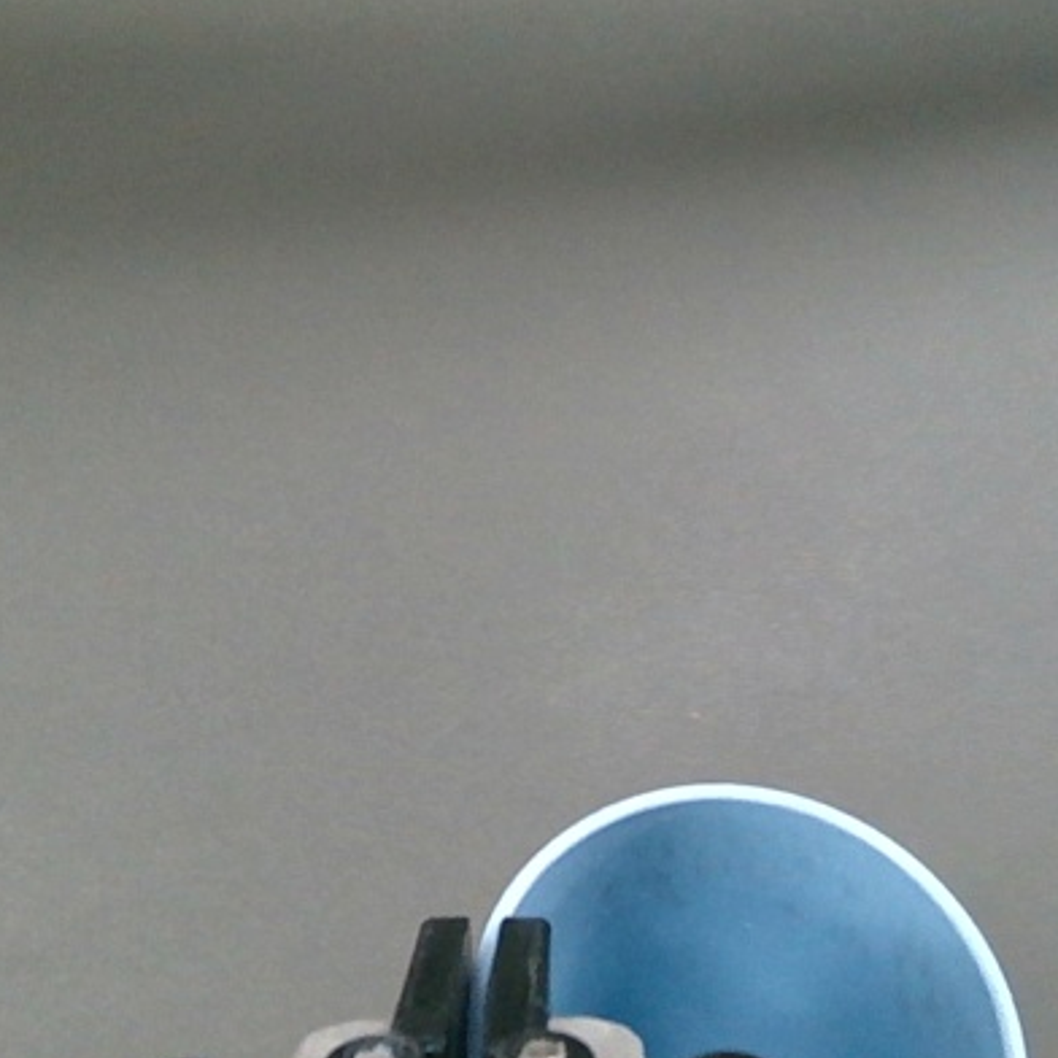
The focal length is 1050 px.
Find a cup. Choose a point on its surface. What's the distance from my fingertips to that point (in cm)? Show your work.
Where the fingertips would meet: at (488, 1027), depth ≈ 16.4 cm
Cup: at (727, 916), depth ≈ 18.0 cm
Ahead = object depth - fingertip depth = 18.0 - 16.4 = 1.6 cm
Right of the fingertips ≈ 4.0 cm
Down from the fingertips ≈ -1.3 cm
Distance = √(ahead² + right² + down²) = √(1.6² + 4.0² + (-1.3)²) = 4.5 cm
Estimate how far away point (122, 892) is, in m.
0.27
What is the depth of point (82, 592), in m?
0.30
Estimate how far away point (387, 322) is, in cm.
35.3
